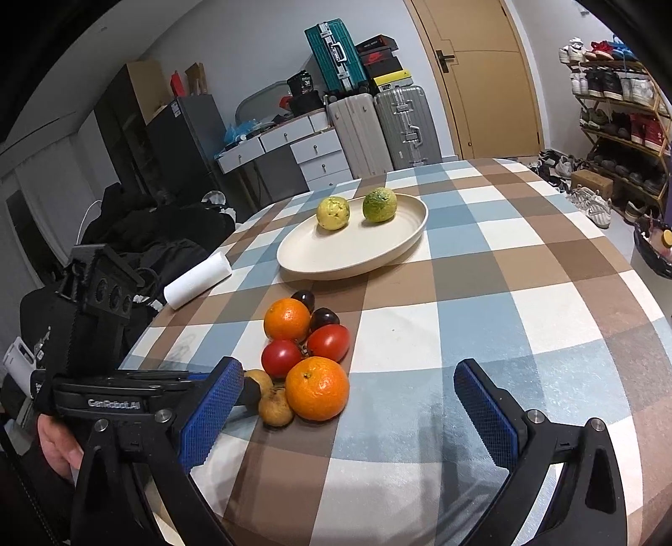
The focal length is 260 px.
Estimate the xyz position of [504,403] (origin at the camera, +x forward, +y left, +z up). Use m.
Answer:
(0.071, -0.054, -0.039)

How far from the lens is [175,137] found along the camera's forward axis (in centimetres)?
154.4

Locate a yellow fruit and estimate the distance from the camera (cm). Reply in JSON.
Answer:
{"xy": [333, 213], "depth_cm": 34.5}

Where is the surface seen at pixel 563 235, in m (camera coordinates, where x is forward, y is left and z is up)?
(0.205, -0.237, 0.061)

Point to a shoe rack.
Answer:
(618, 118)

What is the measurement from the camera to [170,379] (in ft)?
0.57

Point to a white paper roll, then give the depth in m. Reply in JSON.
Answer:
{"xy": [198, 280], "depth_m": 0.360}

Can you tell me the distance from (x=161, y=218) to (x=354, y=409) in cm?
88.8

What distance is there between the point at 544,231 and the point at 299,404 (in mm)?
294

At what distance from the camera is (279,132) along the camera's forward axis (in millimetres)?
1570

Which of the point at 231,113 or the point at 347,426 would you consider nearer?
the point at 347,426

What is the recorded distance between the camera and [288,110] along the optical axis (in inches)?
65.63

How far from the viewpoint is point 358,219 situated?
37.6 cm

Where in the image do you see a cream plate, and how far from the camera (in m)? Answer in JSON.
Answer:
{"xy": [336, 256], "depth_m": 0.313}

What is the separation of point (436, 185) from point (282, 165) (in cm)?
212.6

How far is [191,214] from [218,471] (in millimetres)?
874

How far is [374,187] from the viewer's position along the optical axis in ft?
1.68

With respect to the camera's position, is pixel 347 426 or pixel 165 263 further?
pixel 165 263

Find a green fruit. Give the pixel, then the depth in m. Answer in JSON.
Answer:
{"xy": [379, 205], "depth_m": 0.321}

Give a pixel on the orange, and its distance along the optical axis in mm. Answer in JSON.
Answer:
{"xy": [318, 389], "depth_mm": 140}

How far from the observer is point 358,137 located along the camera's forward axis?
1532 millimetres

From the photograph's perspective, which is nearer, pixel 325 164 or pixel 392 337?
pixel 392 337

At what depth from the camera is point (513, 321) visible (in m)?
0.16
